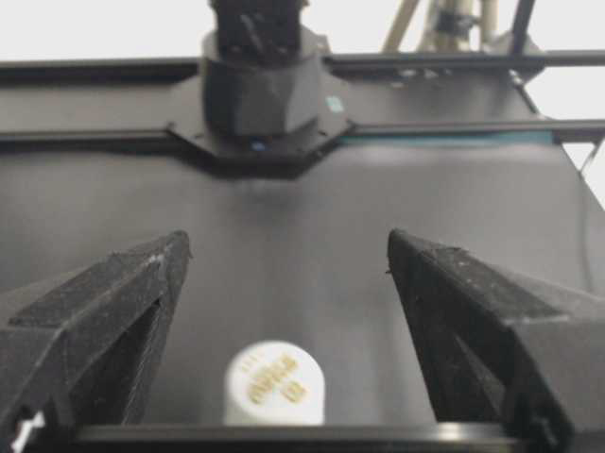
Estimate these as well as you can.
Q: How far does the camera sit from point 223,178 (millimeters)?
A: 583 mm
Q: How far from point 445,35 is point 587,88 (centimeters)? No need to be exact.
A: 21 cm
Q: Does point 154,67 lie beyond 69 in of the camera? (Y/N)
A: N
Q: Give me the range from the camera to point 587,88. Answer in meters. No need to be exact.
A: 0.72 m
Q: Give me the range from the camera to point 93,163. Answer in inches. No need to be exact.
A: 24 in
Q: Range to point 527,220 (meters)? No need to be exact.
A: 0.52 m
